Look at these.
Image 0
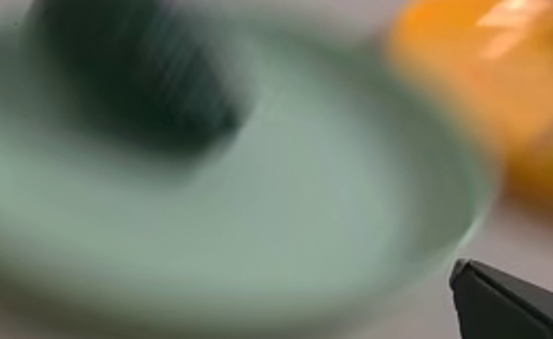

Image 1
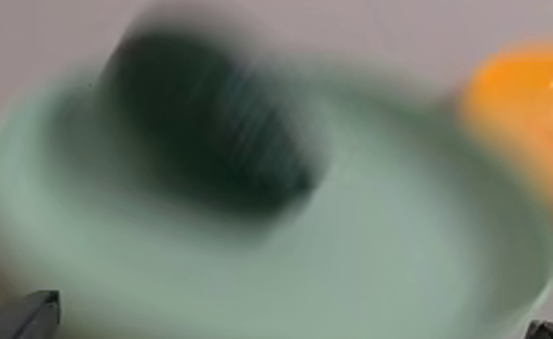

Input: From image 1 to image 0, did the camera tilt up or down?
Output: down
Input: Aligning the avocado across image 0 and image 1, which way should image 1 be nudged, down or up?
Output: up
